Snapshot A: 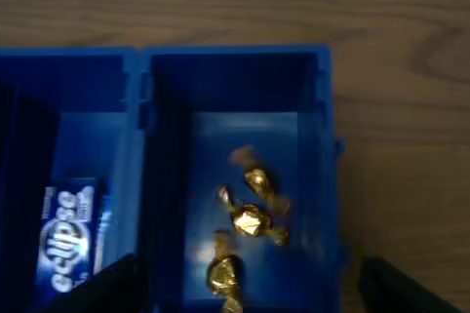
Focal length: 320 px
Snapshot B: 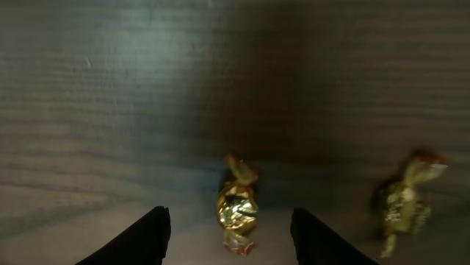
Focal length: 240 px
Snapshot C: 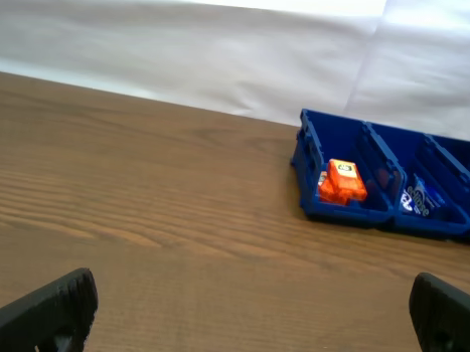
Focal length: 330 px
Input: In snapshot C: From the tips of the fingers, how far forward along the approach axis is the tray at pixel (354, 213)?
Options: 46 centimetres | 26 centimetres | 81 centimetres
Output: 26 centimetres
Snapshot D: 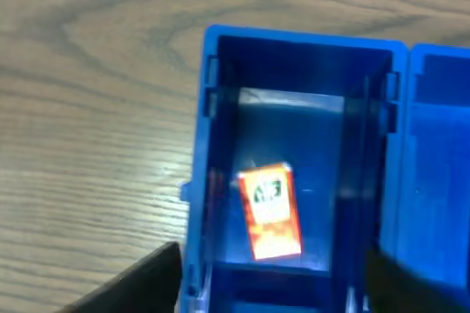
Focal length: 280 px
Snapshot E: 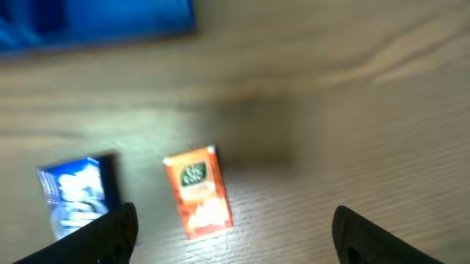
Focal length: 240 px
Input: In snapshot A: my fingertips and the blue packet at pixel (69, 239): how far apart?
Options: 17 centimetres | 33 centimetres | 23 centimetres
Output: 17 centimetres
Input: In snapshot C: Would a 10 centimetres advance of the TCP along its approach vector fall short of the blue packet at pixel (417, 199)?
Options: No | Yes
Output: Yes
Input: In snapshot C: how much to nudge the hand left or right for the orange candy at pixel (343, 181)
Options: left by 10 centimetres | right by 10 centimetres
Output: right by 10 centimetres
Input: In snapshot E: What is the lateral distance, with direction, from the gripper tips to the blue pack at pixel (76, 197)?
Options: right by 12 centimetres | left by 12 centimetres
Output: left by 12 centimetres
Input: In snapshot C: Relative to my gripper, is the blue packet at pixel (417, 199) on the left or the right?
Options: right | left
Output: right
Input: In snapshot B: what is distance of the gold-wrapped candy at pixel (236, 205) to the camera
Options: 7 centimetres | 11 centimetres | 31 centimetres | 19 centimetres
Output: 11 centimetres
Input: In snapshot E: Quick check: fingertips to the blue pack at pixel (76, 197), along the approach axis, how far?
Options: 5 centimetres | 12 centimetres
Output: 5 centimetres
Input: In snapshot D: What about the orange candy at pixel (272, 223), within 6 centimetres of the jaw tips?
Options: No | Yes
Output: No
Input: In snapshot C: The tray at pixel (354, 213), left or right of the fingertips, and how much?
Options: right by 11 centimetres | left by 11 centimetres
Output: right by 11 centimetres
